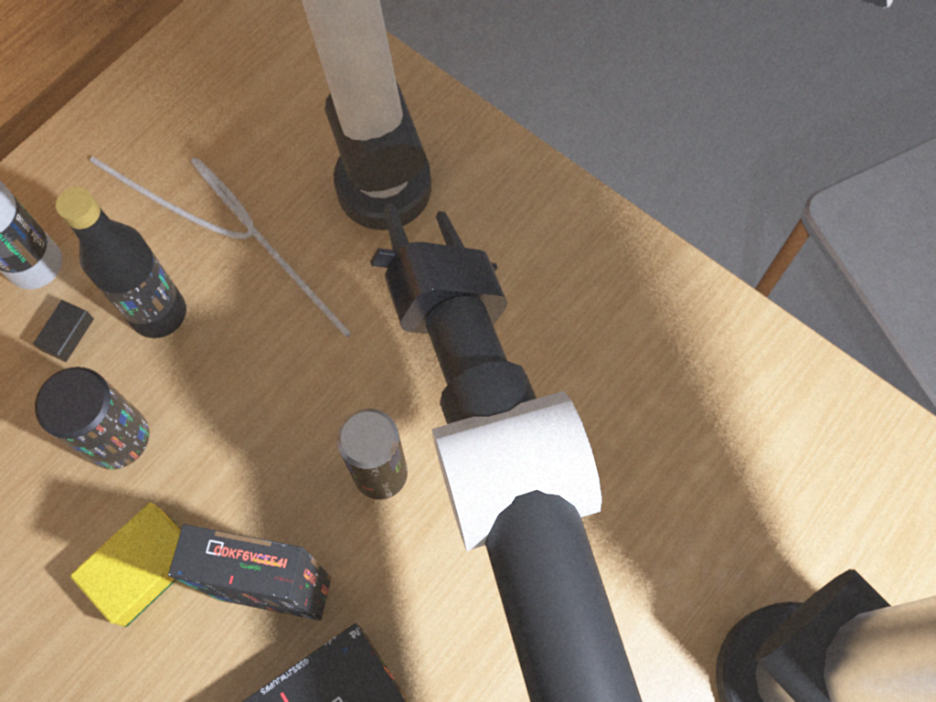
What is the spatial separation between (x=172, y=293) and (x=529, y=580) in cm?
52.6

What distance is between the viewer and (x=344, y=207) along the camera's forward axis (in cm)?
105.8

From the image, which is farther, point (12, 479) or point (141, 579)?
point (12, 479)

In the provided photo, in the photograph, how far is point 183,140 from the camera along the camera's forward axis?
1108mm

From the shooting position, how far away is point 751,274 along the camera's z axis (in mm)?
2031

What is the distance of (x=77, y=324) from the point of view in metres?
1.008

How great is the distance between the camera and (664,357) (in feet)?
3.336

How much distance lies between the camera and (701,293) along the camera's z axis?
1041 mm

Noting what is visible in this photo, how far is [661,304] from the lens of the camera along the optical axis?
1037 millimetres

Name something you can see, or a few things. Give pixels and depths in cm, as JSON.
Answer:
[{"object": "sponge", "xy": [131, 567], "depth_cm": 90.6}, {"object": "block", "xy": [63, 331], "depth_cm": 100.4}]

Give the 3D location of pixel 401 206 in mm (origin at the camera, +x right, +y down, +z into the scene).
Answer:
(-69, -150, 1039)

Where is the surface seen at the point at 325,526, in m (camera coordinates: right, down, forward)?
(-0.136, 0.167, 0.959)

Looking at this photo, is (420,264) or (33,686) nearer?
(420,264)

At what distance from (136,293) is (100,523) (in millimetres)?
225

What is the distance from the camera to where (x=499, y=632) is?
0.924m

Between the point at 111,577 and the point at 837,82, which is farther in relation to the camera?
the point at 837,82

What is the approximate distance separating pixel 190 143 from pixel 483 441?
0.617m

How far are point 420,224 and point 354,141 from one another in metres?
0.152
